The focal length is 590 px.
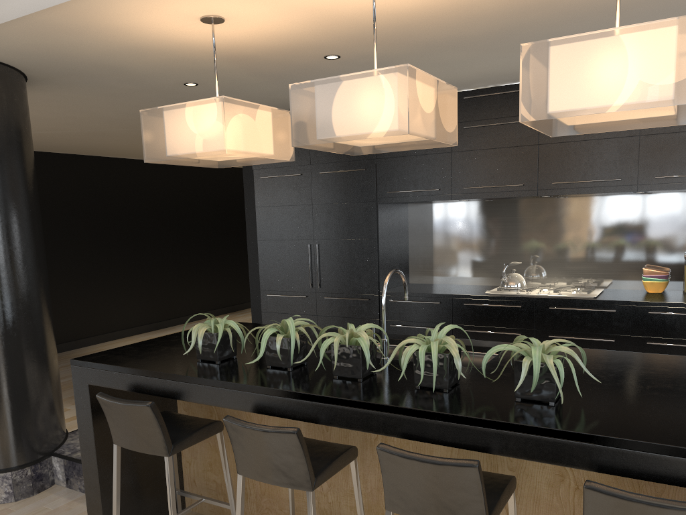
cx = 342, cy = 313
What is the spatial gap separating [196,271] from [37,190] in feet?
21.3

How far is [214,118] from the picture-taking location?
270cm

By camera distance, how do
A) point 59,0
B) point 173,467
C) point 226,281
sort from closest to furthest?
point 59,0, point 173,467, point 226,281

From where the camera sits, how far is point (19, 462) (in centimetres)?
382

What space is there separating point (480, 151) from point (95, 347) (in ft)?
20.4

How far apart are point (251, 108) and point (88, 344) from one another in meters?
6.82

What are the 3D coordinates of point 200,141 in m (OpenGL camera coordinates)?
(-0.66, 0.80, -2.76)

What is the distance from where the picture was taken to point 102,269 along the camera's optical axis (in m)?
8.80

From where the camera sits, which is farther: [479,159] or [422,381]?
[479,159]

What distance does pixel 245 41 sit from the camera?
3.34m

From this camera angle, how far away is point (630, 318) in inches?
178

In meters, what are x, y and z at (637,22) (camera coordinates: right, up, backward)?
(1.62, 1.60, -3.24)

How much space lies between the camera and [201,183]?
412 inches

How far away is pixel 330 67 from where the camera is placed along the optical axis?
13.1 feet

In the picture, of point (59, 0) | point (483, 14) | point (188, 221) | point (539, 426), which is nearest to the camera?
point (539, 426)

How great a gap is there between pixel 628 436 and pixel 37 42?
3.45 meters

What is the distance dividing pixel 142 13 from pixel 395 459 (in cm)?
239

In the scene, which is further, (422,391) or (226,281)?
(226,281)

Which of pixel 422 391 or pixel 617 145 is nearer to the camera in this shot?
pixel 422 391

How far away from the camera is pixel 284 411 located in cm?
238

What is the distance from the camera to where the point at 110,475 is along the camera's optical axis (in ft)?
10.3

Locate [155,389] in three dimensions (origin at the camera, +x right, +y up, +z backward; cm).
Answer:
(-87, -35, -274)

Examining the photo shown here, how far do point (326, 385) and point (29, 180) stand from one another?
2733mm
